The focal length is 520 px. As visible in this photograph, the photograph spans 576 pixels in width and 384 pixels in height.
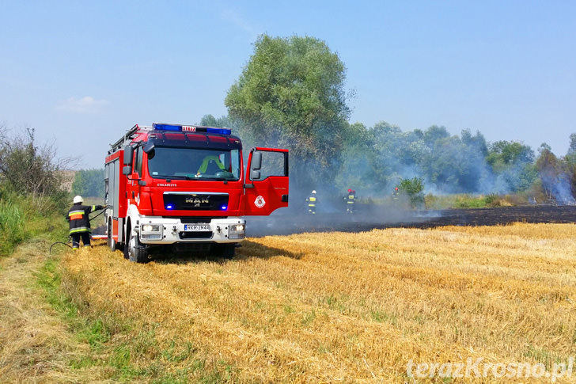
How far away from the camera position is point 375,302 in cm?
753

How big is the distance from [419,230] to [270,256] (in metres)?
10.7

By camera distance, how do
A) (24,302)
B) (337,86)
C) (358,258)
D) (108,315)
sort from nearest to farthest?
(108,315) → (24,302) → (358,258) → (337,86)

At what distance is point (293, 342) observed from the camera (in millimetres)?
5480

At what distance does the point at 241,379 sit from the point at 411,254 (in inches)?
403

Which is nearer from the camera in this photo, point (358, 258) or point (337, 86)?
point (358, 258)

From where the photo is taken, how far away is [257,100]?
37.8 m

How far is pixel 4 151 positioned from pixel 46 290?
16.6 metres

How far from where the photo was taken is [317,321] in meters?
6.21

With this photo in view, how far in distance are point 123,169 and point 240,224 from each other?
2.96 metres

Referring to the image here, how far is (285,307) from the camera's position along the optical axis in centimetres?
696

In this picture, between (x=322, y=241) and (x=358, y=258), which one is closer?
(x=358, y=258)

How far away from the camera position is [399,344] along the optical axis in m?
5.34

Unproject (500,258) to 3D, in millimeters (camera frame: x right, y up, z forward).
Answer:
(5660, -1771, 13734)

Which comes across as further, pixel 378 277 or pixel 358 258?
pixel 358 258

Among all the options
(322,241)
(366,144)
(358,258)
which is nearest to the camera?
(358,258)

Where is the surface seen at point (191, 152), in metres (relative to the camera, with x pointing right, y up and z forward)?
(-2.11, 0.86, 11.20)

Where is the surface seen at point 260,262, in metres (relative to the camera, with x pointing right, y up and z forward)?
(-0.60, -1.55, 11.37)

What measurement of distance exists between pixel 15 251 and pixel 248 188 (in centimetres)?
689

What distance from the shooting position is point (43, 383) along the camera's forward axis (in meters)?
4.64

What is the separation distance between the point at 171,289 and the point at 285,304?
222 cm

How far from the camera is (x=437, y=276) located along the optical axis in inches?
391

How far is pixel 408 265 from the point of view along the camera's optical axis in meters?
12.1
